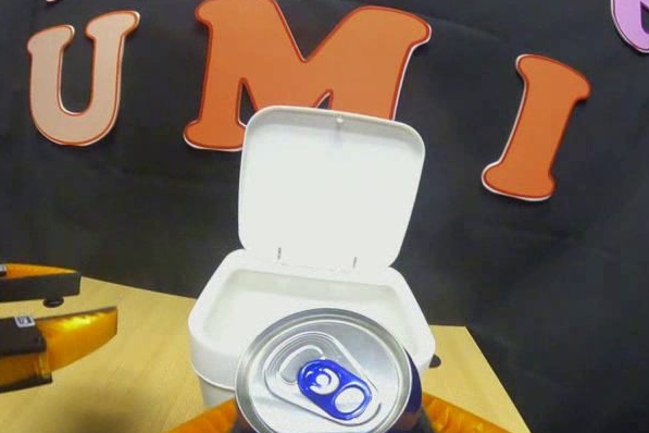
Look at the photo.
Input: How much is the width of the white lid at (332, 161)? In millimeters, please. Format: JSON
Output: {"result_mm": 185}
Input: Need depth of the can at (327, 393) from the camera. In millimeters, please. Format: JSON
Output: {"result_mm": 108}
